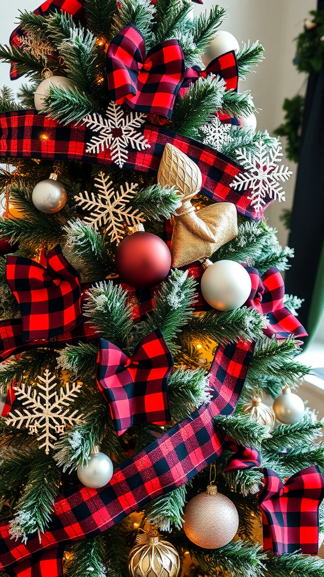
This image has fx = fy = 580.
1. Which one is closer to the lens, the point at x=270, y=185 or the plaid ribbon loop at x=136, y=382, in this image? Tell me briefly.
Looks like the plaid ribbon loop at x=136, y=382.
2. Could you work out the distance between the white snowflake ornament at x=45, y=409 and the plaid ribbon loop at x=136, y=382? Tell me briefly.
I'd say 14.8 cm.
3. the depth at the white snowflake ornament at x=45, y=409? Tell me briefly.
It's 84.9 cm away.
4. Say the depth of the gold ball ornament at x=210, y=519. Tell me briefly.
Its depth is about 85.4 cm.
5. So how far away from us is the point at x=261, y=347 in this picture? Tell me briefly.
About 94.6 cm.
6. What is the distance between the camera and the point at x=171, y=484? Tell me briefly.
Its depth is about 83.0 cm.
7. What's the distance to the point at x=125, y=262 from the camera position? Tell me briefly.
Roughly 83.2 cm from the viewpoint.
